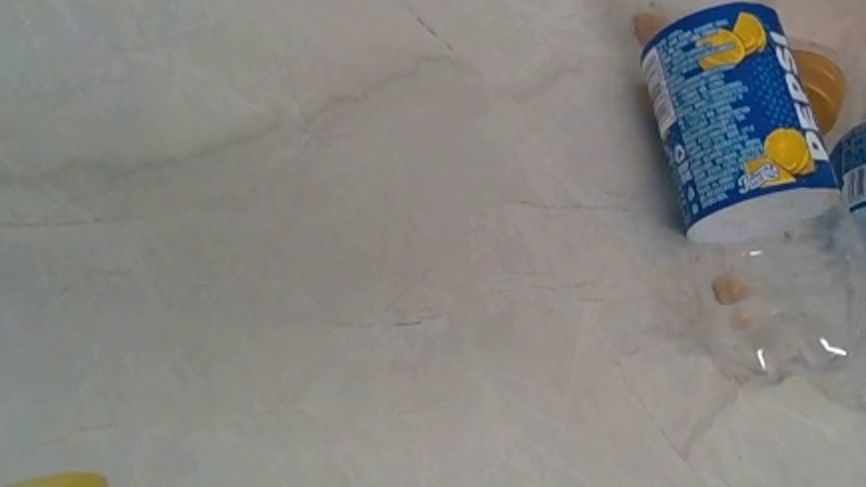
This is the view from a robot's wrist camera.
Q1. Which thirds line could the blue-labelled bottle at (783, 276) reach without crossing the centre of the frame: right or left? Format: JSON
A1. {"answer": "right"}

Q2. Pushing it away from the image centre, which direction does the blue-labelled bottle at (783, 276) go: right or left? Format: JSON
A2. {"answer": "right"}

